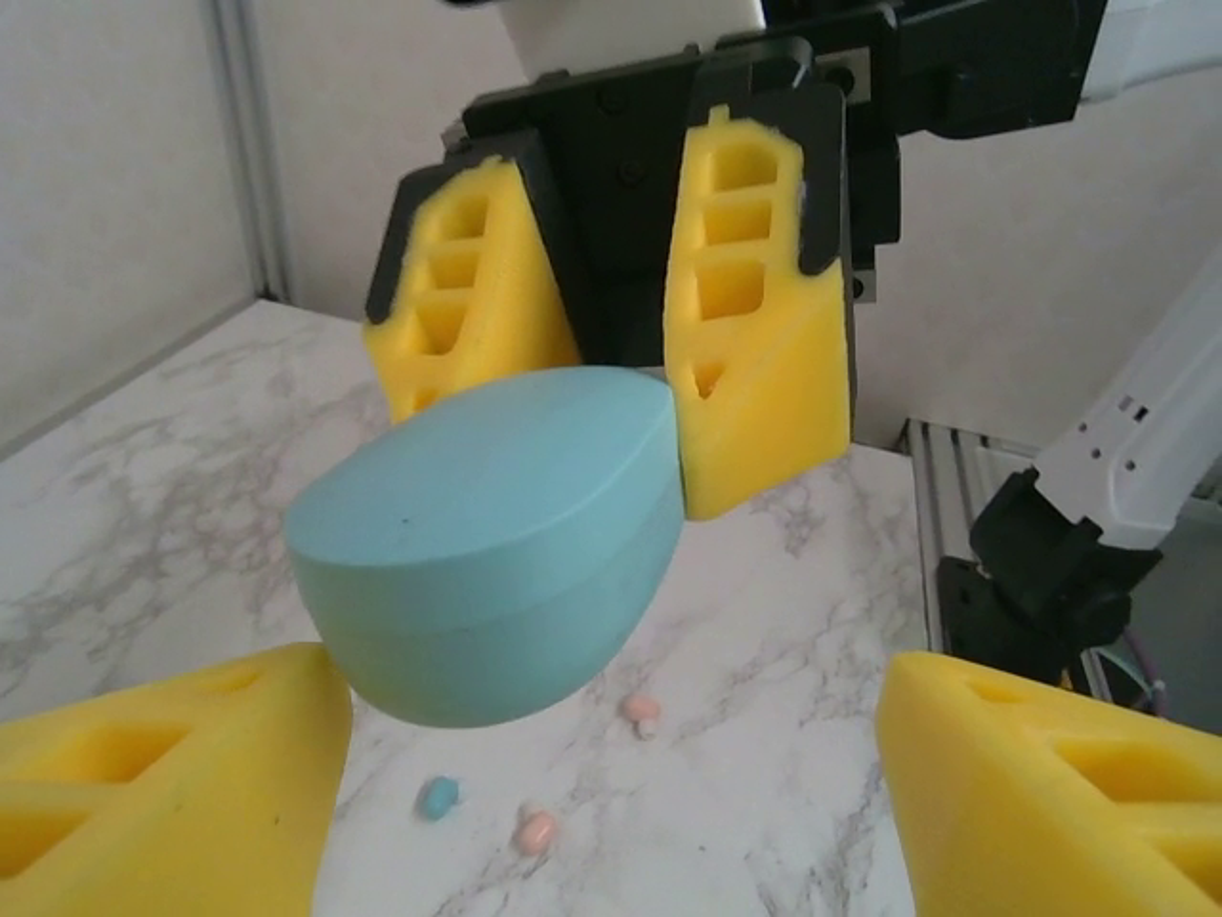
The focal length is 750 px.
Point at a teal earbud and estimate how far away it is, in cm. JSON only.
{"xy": [440, 799], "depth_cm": 39.0}
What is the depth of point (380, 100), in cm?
74.4
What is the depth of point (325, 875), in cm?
36.5
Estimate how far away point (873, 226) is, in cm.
15.5
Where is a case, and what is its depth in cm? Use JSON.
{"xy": [485, 547], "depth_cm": 7.2}
